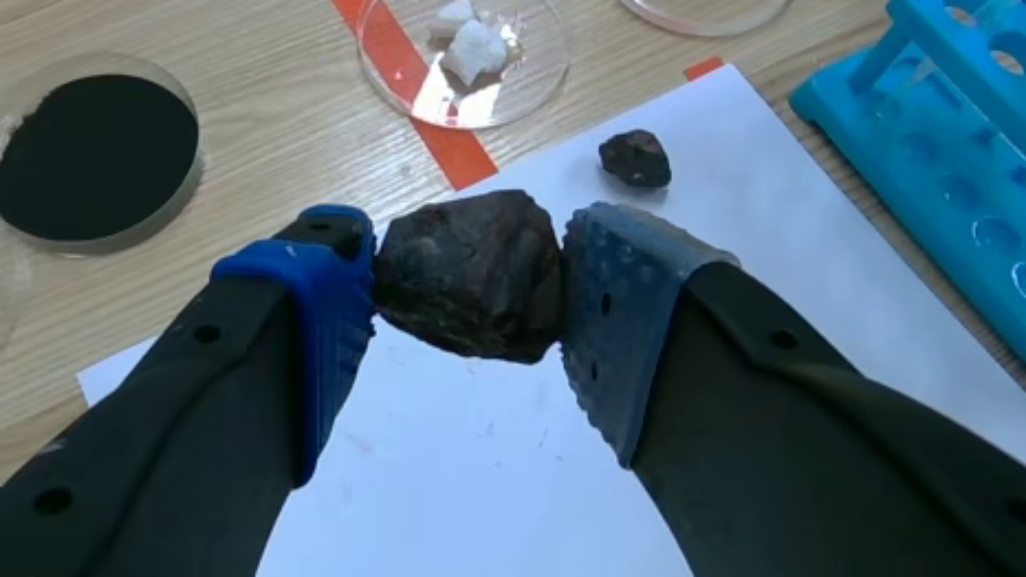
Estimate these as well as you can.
(1) Who's farther from the camera here, the dark mineral located at column 467, row 274 or the blue rack located at column 976, row 157? Answer in a sentence.
Solution: The more distant is the blue rack.
(2) is the dark mineral located at column 467, row 274 thinner than 20 millimetres across
Solution: No.
